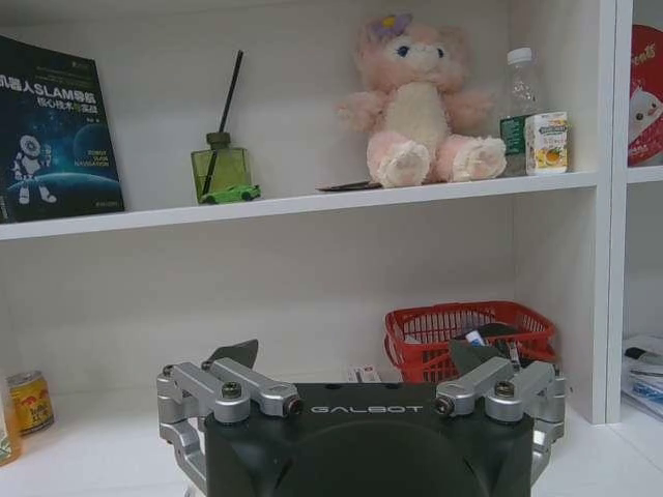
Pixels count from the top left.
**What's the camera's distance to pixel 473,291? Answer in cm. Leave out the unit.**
76.2

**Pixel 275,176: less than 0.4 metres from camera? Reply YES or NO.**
NO

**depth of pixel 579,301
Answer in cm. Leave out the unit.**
56.1

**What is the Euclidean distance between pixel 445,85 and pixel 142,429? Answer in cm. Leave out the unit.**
71.6

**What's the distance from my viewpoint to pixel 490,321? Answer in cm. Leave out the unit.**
75.9

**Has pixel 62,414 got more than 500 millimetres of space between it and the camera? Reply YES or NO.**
YES

